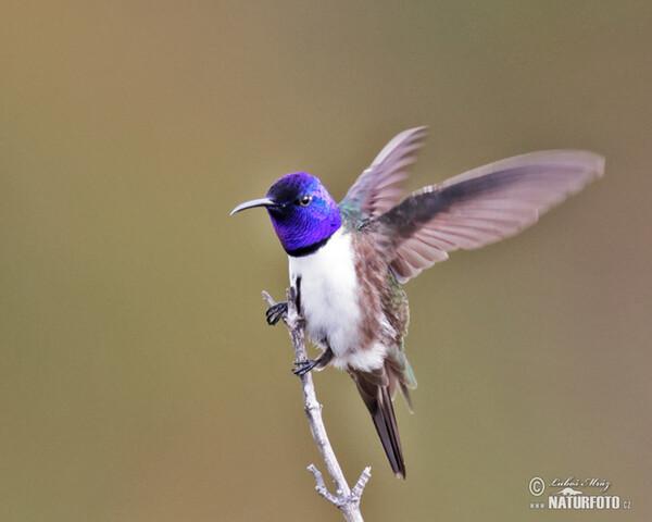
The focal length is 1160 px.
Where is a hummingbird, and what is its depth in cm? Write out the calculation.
Position in the image: (395, 253)
Endpoints: (293, 371), (590, 152)
Apparent size = √((590 − 293)² + (371 − 152)²) = 369 px
Actual size ≈ 12.0 cm
Depth = focal length × actual size / apparent size = 1160 × 12.0 / 369 = 37.7 cm
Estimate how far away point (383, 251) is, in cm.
38.8
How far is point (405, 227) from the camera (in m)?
0.379
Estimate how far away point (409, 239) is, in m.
0.383
